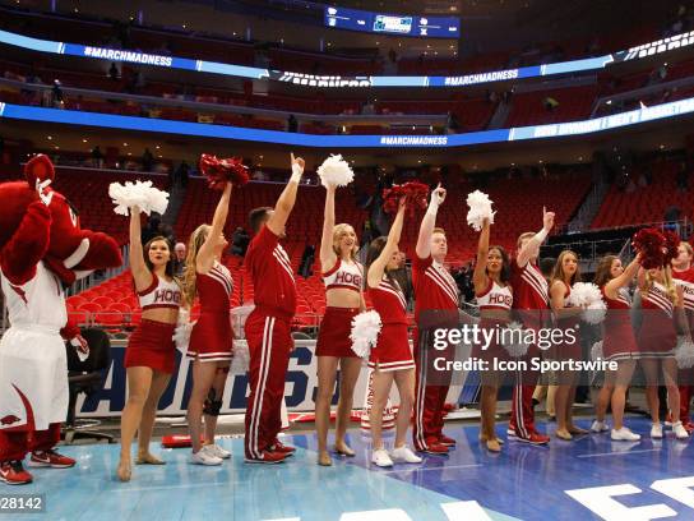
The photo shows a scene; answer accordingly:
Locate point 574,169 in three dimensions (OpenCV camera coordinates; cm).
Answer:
(921, -369, 2251)

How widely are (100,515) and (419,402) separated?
252 centimetres

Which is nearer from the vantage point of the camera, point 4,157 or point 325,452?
point 325,452

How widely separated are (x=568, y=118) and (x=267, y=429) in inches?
777

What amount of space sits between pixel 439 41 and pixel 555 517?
1030 inches

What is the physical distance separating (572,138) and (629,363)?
1580 cm

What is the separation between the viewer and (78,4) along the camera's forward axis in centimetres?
2314

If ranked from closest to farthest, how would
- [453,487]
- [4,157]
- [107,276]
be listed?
1. [453,487]
2. [107,276]
3. [4,157]

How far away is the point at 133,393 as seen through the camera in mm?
3726

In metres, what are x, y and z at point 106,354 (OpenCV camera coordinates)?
(-2.04, 0.80, 4.74)

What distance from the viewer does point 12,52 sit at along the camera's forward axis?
70.7 ft

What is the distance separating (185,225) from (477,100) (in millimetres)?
13958

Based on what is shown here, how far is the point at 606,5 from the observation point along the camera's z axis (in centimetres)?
2308

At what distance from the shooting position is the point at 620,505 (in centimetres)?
321

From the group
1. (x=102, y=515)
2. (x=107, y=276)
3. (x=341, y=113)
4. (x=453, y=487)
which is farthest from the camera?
(x=341, y=113)

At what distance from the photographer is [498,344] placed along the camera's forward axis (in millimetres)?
4688

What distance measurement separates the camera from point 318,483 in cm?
363

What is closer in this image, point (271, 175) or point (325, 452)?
point (325, 452)

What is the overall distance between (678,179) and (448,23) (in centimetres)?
1244

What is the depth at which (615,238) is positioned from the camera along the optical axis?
14031 mm

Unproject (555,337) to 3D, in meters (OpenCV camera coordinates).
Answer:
(1.88, 0.70, 5.02)

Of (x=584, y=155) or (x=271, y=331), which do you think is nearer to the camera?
(x=271, y=331)

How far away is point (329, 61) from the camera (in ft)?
86.3
